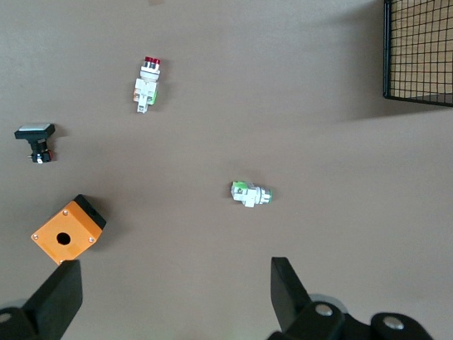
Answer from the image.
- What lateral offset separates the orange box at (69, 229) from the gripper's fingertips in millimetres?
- Left: 187 millimeters
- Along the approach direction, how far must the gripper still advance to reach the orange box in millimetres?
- 317 millimeters
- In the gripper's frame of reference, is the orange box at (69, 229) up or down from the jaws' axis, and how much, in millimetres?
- Down: 95 millimeters
